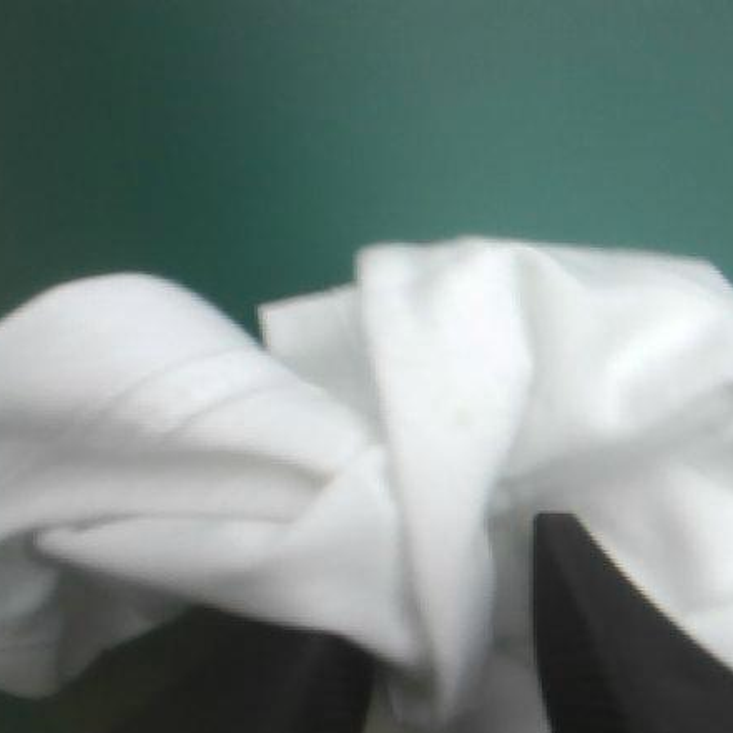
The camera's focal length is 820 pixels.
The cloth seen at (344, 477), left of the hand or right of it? left
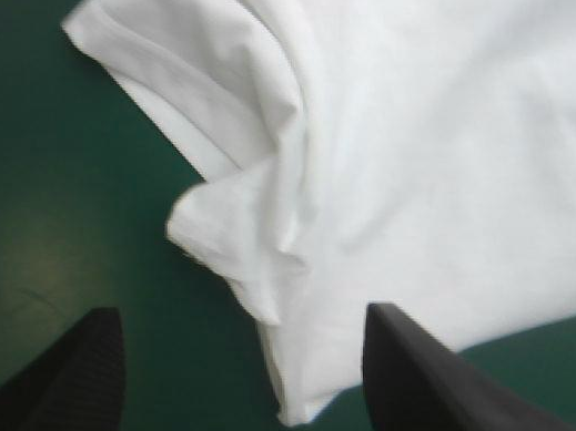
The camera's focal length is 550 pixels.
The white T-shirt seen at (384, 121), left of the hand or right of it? right
